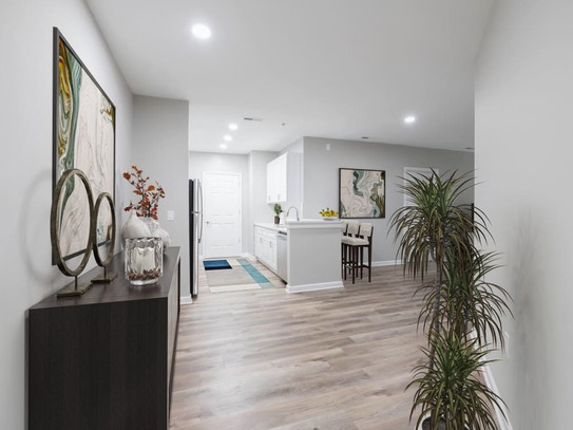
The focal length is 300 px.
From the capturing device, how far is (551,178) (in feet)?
4.28

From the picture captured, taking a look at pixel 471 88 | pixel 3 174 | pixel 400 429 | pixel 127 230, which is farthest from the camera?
pixel 471 88

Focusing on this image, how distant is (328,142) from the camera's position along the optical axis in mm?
6205

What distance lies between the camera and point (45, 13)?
4.70ft

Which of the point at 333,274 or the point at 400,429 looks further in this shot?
the point at 333,274

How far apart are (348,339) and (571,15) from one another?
9.06 ft

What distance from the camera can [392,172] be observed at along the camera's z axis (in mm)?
6718

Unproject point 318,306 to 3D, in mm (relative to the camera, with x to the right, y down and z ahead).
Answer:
(426, 1213, 3931)

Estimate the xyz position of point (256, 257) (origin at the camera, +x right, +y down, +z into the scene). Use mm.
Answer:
(-702, 1018, 7217)

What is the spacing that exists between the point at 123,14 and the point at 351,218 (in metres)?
5.24

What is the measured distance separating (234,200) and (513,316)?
6887 mm

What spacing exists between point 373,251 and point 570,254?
18.2ft

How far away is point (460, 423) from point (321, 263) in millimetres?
3591

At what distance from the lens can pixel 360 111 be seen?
4418mm

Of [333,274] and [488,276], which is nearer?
[488,276]

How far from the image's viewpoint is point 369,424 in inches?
70.4

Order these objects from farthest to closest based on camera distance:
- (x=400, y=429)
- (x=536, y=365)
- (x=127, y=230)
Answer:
(x=127, y=230) > (x=400, y=429) > (x=536, y=365)

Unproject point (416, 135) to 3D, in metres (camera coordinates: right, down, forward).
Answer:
(2.60, -1.58, 5.85)

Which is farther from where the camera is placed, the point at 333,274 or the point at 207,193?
the point at 207,193

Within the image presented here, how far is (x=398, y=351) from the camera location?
2711 millimetres

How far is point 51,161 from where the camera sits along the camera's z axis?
1460 mm

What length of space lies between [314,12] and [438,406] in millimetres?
2461

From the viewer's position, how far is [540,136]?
142 centimetres
